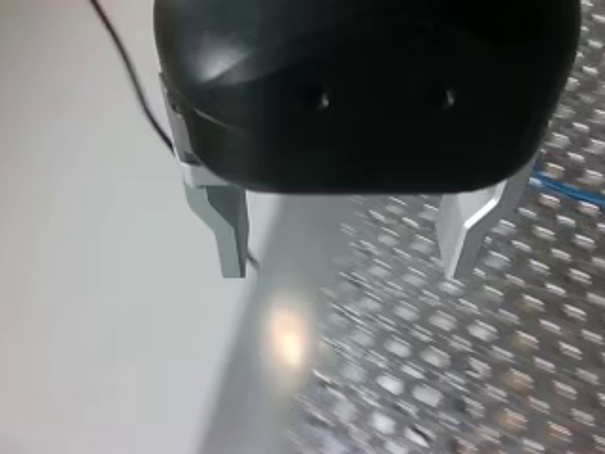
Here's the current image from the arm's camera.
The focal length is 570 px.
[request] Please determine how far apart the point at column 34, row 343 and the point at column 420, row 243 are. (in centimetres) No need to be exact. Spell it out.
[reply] twenty-four centimetres
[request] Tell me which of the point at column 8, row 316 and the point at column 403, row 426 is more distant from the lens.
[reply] the point at column 8, row 316
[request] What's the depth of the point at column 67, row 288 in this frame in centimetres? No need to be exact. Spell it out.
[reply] thirty-seven centimetres
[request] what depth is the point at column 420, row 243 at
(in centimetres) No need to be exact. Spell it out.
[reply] thirty-three centimetres
